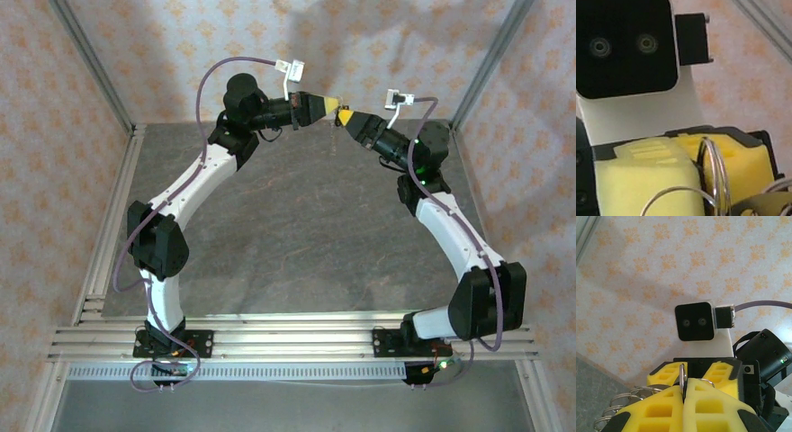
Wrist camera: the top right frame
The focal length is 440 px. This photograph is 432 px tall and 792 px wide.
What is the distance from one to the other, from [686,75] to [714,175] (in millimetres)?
97

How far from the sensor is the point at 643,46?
0.602ft

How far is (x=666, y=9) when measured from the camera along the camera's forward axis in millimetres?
183

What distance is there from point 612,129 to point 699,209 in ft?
0.303

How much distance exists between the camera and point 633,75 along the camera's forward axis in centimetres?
18.4

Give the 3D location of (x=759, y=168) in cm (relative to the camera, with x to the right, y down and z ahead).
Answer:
(2.2, 1.7, 12.3)

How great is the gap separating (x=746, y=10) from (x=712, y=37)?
0.086 m

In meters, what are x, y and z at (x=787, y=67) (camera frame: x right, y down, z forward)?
(0.210, -0.082, 0.861)

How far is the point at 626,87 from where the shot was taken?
0.603ft

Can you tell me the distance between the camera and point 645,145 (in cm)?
14.4

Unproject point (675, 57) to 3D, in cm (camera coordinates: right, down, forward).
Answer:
(-0.3, -2.1, 18.6)

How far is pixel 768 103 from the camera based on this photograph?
847 millimetres

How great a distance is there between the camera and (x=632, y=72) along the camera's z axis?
18.4cm

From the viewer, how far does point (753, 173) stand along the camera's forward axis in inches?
4.76

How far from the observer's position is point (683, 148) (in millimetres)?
132
